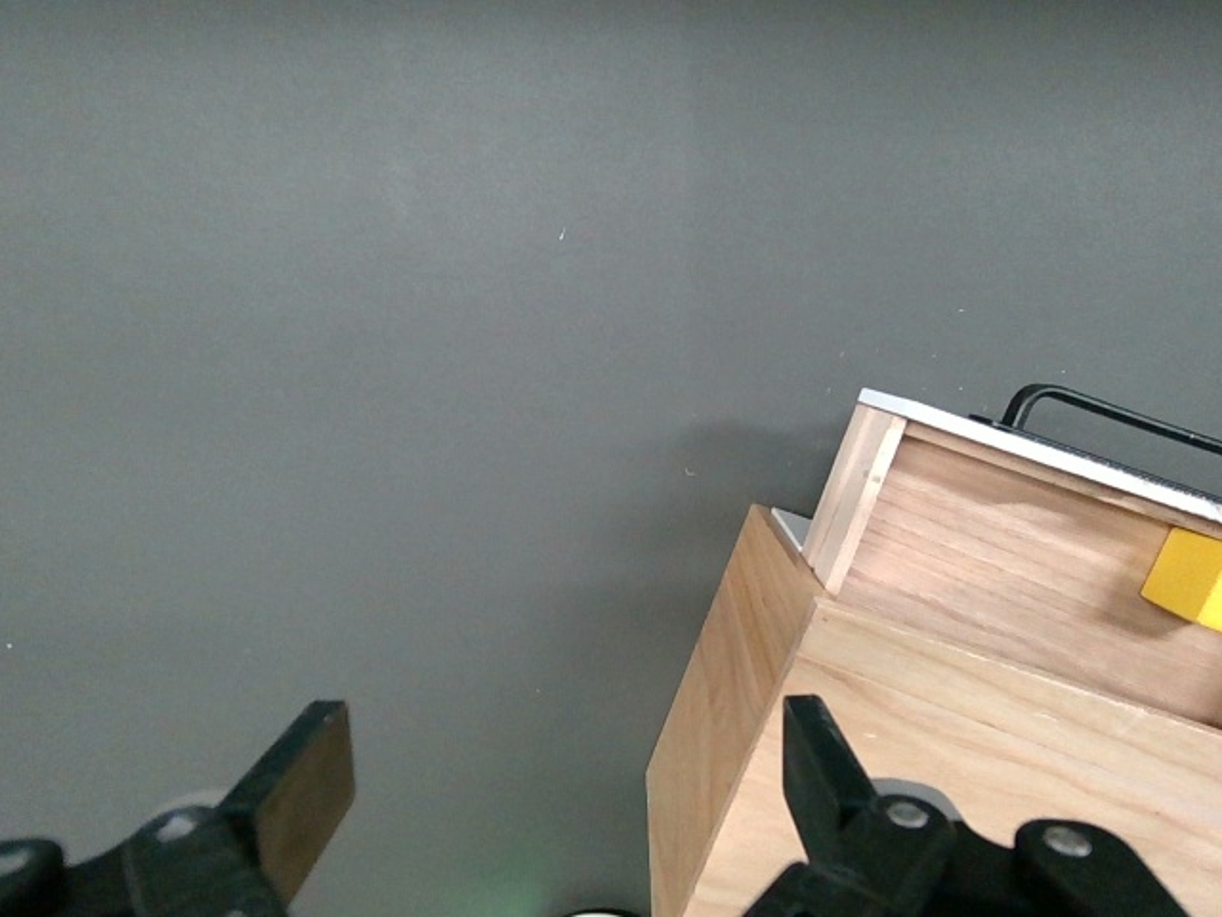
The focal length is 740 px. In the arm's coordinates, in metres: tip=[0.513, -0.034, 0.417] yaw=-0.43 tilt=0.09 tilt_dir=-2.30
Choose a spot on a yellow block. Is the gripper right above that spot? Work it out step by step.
Yellow block: pixel (1186, 577)
Going straight down, the gripper lands at: (618, 451)
Error right in the image ≈ 0.341 m
Error up in the image ≈ -0.059 m
Image right, in the arm's axes = (cos(yaw), sin(yaw)) = (cos(-0.43), sin(-0.43)) = (0.909, -0.417)
Image up, in the arm's axes = (-sin(yaw), cos(yaw)) = (0.417, 0.909)
Move = error right · image right + error up · image up = 0.341 · (0.909, -0.417) + (-0.059) · (0.417, 0.909) = (0.285, -0.196) m
Target = tip + move = (0.513, -0.034) + (0.285, -0.196) = (0.798, -0.230) m
Distance to move = √(0.285² + (-0.196)²) = 0.346 m
Lined up (within 0.02 m)? 0.346 ≥ 0.02, so no
